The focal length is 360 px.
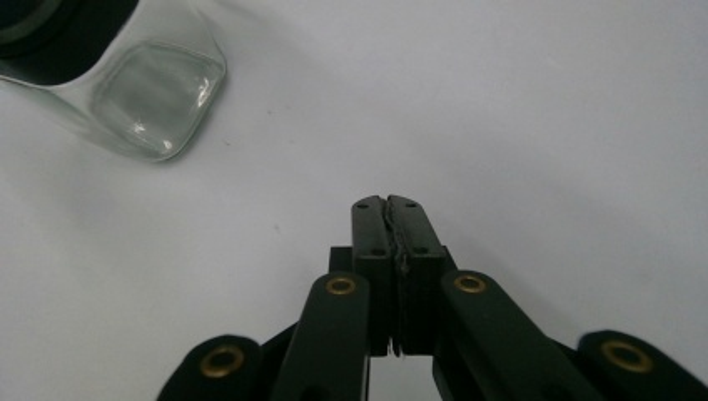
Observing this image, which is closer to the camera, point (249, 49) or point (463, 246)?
point (463, 246)

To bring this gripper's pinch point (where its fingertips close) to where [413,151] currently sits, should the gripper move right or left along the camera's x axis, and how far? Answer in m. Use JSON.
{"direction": "right", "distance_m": 0.020}

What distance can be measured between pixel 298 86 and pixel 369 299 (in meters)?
0.151

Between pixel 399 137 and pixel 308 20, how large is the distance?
0.299 feet

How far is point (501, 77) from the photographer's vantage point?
0.181 meters

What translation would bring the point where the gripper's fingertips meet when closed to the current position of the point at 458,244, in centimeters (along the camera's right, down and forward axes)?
(3.6, 1.0, 4.3)

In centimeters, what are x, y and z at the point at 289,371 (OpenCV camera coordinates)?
(-0.9, 2.4, 5.0)

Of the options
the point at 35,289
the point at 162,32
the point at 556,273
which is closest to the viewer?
the point at 556,273

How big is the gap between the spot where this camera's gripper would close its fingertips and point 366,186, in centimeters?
6.0

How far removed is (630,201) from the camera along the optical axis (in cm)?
15.6

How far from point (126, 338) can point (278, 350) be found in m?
0.134

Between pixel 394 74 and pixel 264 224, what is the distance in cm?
10.1

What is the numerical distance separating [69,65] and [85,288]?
9.9 centimetres

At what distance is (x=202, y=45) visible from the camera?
20.6 cm

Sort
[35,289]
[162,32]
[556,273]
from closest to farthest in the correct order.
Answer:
[556,273], [35,289], [162,32]

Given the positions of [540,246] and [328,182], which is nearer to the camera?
[540,246]

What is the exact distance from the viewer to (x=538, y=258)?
14.9cm

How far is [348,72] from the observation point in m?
0.192

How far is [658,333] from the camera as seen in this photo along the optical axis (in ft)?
0.449

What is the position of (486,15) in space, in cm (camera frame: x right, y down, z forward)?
(7.2, -10.0, 19.4)

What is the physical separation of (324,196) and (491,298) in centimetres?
11.4

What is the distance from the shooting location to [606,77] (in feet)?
0.577

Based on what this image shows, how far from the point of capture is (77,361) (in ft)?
0.516

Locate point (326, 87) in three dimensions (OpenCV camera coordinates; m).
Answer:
(-0.014, -0.060, 0.190)

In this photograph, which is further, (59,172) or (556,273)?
(59,172)

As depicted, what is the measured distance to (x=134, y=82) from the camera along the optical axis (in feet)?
0.655

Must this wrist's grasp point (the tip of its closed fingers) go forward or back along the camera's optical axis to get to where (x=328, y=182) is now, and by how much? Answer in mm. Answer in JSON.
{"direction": "forward", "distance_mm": 61}
